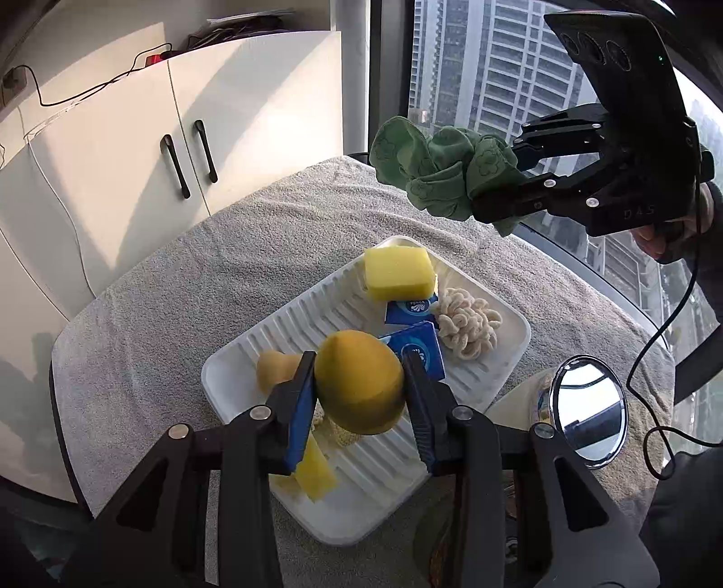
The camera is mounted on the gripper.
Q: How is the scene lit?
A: Bright daylight comes in through the window and casts strong shadows on the white cabinet.
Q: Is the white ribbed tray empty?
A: No, several items are on it.
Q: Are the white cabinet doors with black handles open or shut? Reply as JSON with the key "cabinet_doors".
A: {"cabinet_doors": "shut"}
Q: Camera-to-yellow egg-shaped sponge at (357, 381) range in centimeters? Number only.
A: 9.5
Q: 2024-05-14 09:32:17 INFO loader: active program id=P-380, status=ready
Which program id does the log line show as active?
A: The active program id is P-380.
